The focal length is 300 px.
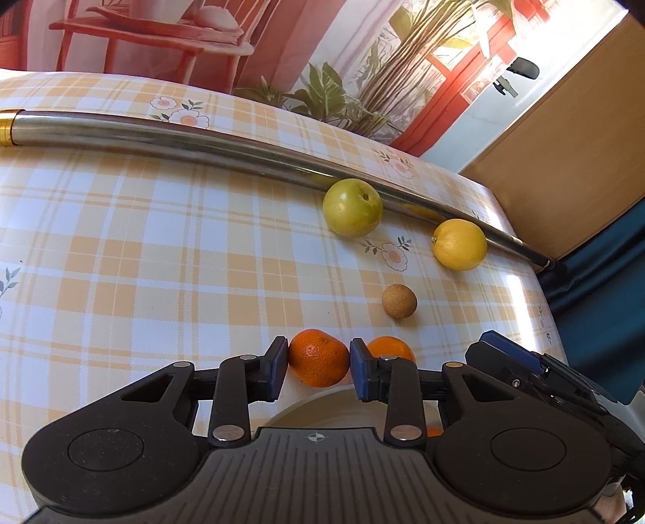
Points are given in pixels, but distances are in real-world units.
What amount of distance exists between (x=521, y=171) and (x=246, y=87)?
0.62 m

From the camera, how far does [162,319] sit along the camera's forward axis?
0.495 feet

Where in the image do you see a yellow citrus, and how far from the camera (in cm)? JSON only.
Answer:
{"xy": [460, 245], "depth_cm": 27.1}

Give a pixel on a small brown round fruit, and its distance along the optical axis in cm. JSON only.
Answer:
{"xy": [399, 301], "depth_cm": 21.9}

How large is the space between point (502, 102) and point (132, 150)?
1007mm

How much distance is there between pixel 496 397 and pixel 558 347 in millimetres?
500

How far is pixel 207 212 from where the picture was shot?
0.650 ft

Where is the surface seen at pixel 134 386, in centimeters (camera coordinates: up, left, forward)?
(-3.4, 5.4, 7.4)

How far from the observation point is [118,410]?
5.9cm

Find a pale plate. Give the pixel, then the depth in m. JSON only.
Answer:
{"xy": [323, 403], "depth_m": 0.141}

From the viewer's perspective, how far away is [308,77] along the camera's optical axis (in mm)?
539

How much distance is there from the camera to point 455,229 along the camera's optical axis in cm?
27.4

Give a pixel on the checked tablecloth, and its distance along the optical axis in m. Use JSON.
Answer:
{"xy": [141, 262], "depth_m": 0.159}

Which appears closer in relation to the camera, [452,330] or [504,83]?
[452,330]

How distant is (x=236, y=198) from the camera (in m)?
0.22

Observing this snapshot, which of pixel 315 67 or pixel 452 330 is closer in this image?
pixel 452 330

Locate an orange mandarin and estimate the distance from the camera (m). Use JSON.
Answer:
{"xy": [319, 369], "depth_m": 0.134}

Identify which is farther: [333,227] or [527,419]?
[333,227]

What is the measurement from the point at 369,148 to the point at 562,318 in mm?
541

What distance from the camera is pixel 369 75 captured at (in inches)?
21.12

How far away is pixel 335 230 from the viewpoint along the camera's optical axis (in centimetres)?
23.8

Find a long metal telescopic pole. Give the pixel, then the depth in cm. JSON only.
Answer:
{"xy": [202, 141], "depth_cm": 19.7}

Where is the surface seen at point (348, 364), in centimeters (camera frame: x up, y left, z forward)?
(-4.4, -1.6, 14.1)
